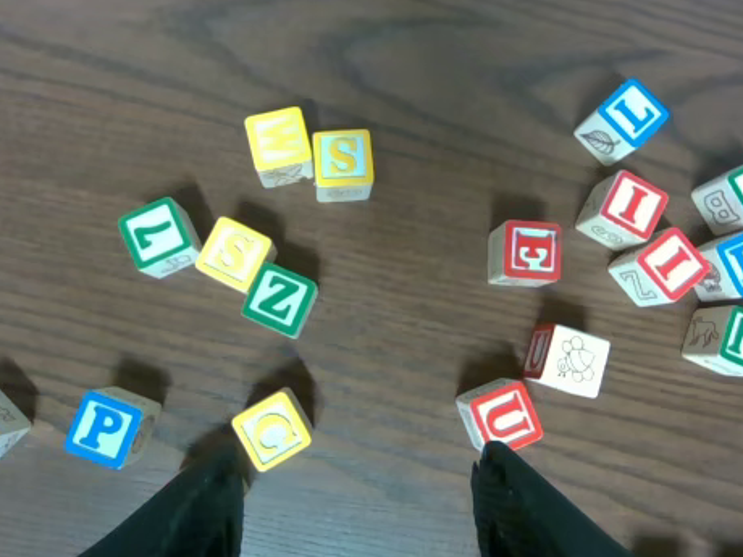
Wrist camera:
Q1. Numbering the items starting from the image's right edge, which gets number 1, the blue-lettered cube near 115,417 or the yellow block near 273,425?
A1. The yellow block.

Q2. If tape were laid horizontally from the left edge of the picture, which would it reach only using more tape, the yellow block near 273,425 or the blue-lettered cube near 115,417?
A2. The yellow block.

